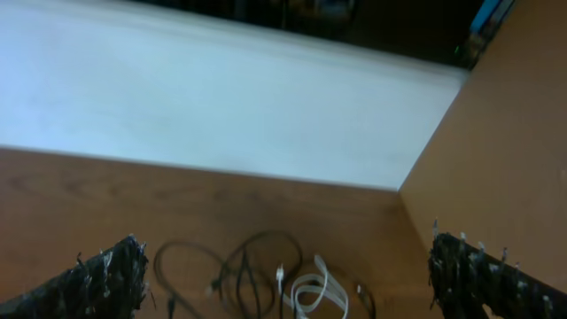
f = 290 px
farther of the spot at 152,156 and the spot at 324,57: The spot at 152,156.
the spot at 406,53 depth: 67.6 cm.
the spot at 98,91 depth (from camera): 62.7 cm.
